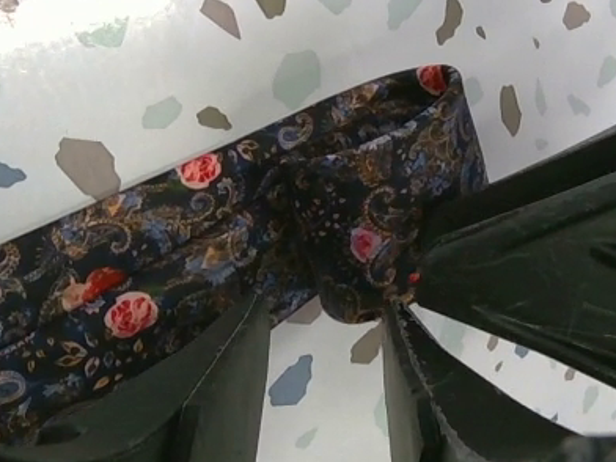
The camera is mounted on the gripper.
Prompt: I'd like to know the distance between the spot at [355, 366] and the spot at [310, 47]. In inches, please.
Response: 4.2

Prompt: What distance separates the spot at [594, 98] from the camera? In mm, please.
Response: 272

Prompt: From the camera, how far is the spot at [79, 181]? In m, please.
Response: 0.154

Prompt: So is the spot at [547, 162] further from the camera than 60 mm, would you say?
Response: yes

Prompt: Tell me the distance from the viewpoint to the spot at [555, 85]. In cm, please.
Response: 25.5

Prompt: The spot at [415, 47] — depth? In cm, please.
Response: 20.9

